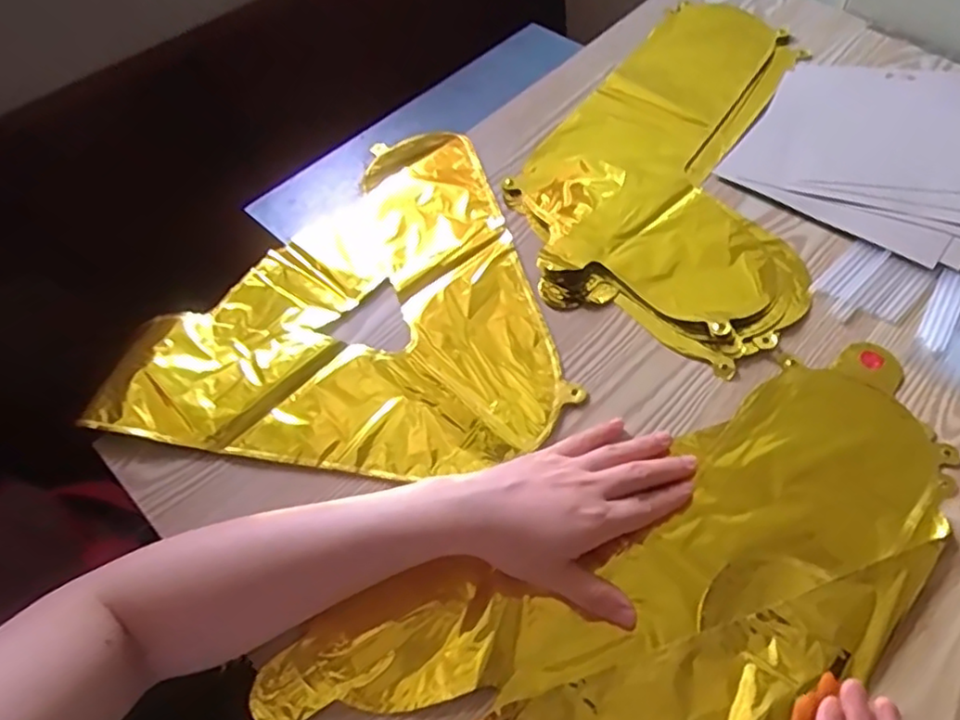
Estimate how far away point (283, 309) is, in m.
0.535
